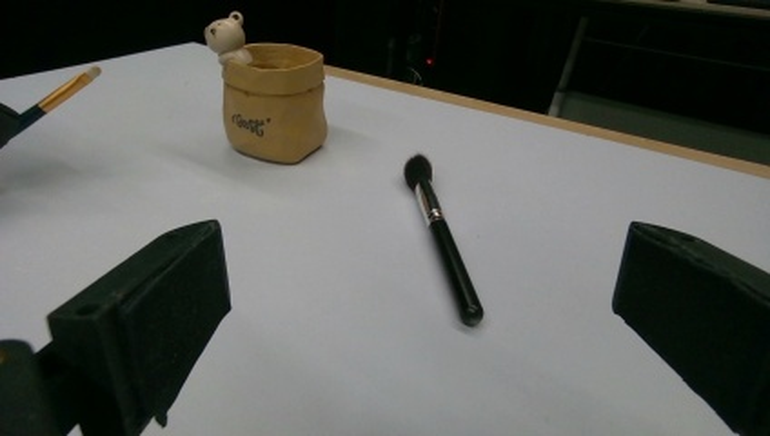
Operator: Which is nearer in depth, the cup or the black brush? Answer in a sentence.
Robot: Pretty sure it's the black brush.
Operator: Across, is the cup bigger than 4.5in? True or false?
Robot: False
